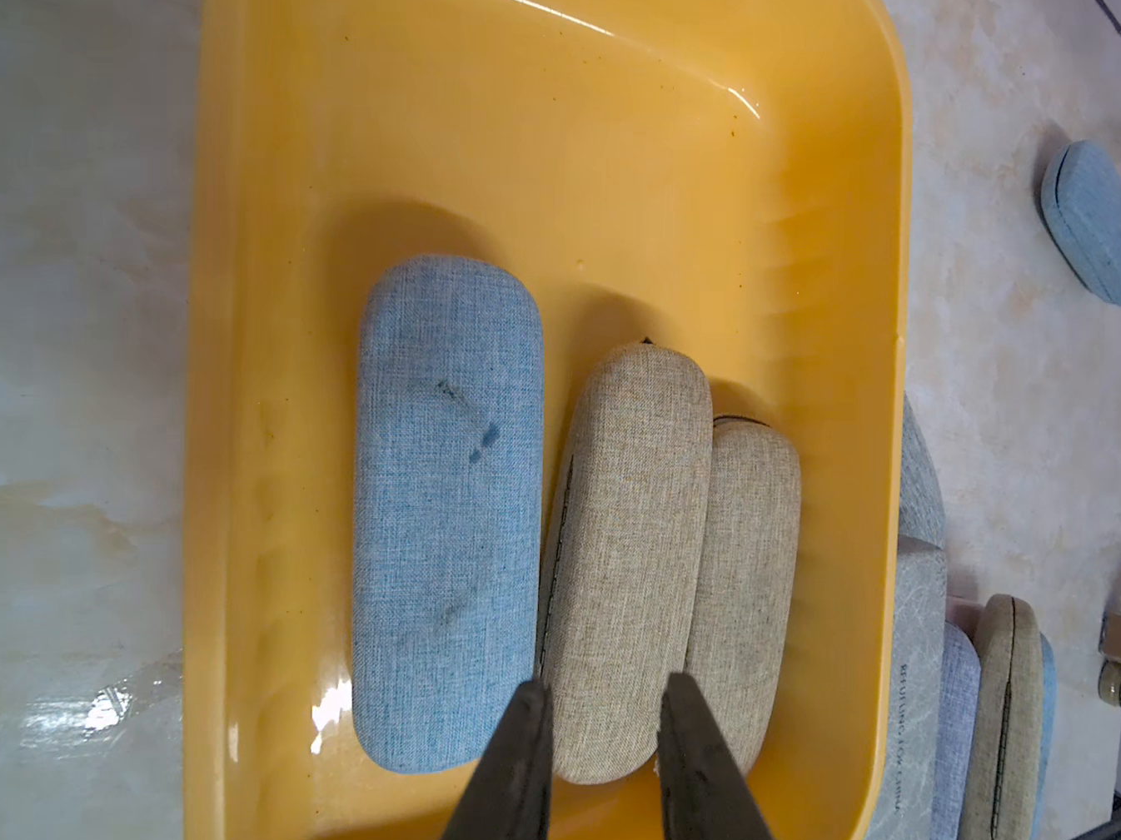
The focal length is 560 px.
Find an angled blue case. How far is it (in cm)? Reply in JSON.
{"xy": [451, 325], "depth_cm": 17.1}
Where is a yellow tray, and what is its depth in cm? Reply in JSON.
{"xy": [612, 107], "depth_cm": 23.5}
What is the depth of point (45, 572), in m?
0.155
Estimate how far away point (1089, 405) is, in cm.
50.8
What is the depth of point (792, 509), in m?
0.251
